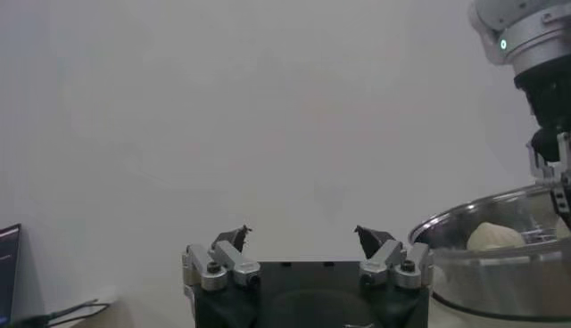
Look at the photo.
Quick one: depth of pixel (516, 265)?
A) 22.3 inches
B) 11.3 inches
B
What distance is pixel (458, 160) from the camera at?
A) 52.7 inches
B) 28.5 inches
B
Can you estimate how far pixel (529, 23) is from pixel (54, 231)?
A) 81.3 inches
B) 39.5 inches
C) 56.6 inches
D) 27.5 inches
B
